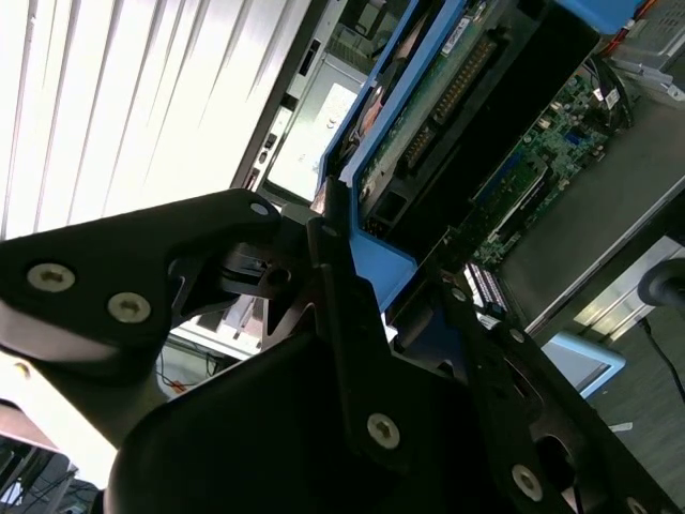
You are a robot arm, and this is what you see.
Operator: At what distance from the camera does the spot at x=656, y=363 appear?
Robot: ~187.6 centimeters
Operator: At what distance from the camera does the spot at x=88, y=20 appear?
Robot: ~44.7 centimeters
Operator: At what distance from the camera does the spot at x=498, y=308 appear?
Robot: ~46.5 centimeters
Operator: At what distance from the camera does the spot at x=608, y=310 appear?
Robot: ~64.0 centimeters
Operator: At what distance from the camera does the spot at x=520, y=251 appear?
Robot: ~54.3 centimeters
